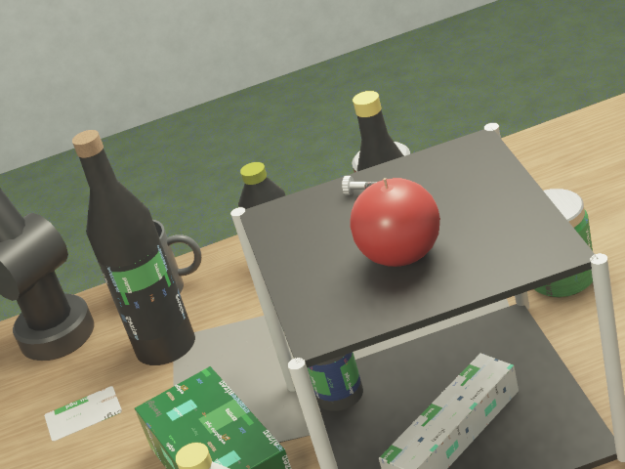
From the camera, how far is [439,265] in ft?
3.78

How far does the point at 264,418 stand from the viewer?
140.8cm

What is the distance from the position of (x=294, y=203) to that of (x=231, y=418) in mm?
235

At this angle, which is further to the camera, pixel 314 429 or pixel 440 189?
pixel 440 189

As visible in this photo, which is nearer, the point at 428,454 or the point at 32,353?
the point at 428,454

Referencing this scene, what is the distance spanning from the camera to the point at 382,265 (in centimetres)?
117.3

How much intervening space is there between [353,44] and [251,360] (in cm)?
265.1

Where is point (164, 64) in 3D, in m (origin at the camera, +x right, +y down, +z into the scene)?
(-0.452, -0.517, 3.888)

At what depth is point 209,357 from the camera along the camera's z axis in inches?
59.83

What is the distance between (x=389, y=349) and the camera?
56.78 inches

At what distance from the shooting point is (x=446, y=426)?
1.27 m

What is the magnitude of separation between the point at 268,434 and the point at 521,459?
0.26m

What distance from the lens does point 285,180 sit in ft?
11.47

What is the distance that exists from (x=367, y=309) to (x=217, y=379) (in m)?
0.31

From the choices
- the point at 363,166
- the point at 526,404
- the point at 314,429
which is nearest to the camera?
the point at 314,429

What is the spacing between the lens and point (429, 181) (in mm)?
1269

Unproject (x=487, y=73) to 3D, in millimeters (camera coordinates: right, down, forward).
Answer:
(512, -469, 3720)
